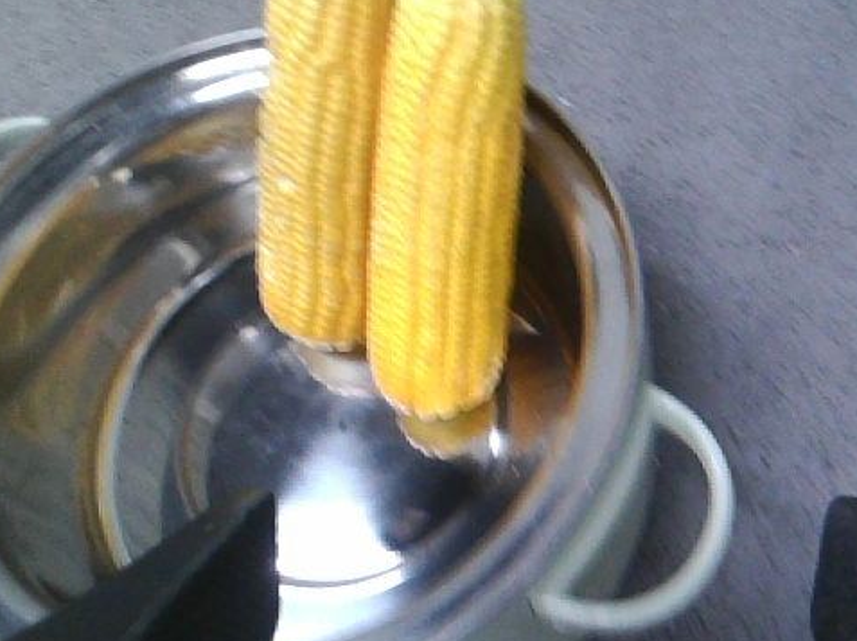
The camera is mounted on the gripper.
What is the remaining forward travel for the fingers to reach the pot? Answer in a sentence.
Projected onto the approach axis, the distance from the fingertips to the pot comes to 20.7cm.
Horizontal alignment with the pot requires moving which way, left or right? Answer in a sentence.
Horizontally, the pot is offset from the gripper to the left.
